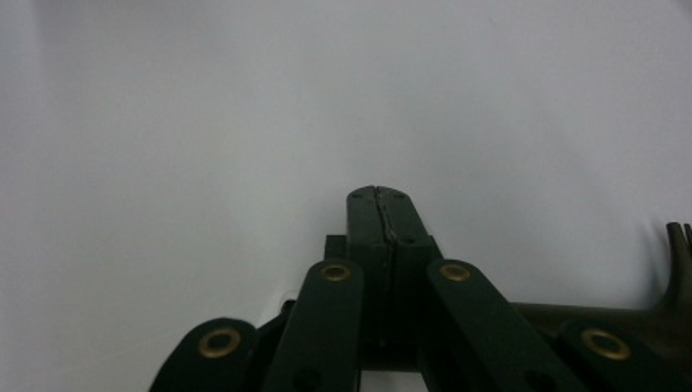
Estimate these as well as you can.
- Along the viewing direction, how far away is point (x=245, y=172) in centimeters?
= 12.2
- What depth does the camera see point (x=678, y=155) at in centimeters?
= 11.9
- Estimate how far from the lens point (x=379, y=314) is. Measure in centimeters.
= 7.8
- Quick one: point (x=309, y=100) nearer the lens than point (x=503, y=275)? Yes or no?
= no
- For my depth test, please say which of point (x=671, y=334) and point (x=296, y=208) is the farther object.
= point (x=296, y=208)
- Determine the distance from point (x=379, y=314) to point (x=678, y=155). Measure in centimeters.
= 11.9
- how far away is point (x=503, y=275) from point (x=245, y=172)
Measure in centimeters.
= 9.0
